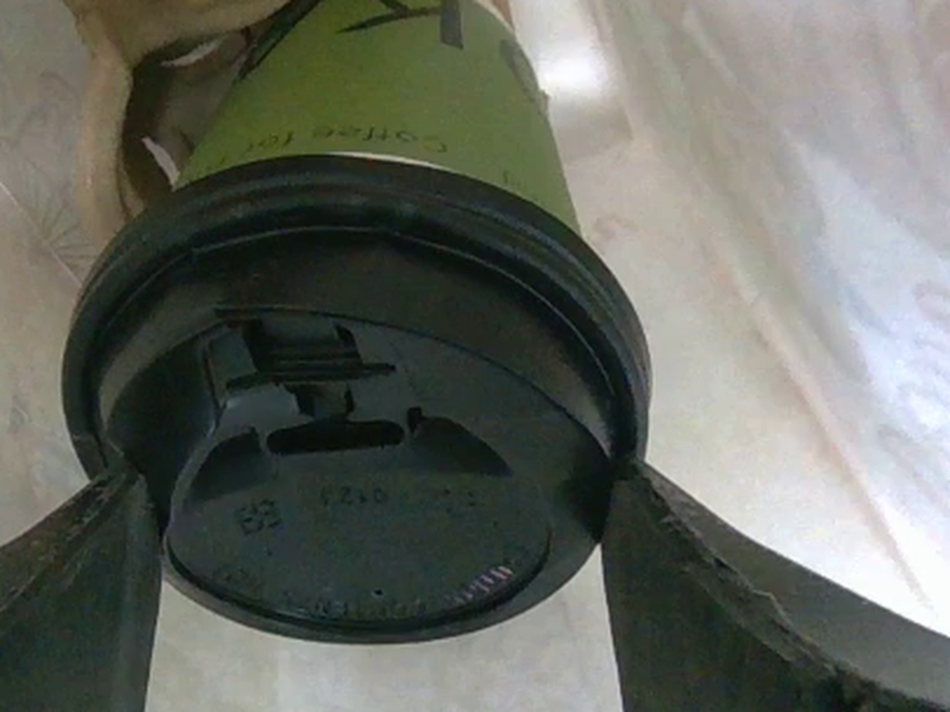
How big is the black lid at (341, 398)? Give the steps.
True size ≈ 8.2 cm
Edges: (66, 357), (640, 443)
Apparent size = √((640 − 66)² + (443 − 357)²) = 580 px
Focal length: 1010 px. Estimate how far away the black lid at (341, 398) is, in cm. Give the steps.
Depth = focal length × true size / apparent size = 1010 × 8.2 / 580 = 14.3 cm
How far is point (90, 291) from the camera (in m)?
0.139
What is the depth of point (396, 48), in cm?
16.9
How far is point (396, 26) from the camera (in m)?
0.177
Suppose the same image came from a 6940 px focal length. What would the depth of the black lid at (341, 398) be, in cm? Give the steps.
Depth = focal length × true size / apparent size = 6940 × 8.2 / 580 = 98.1 cm
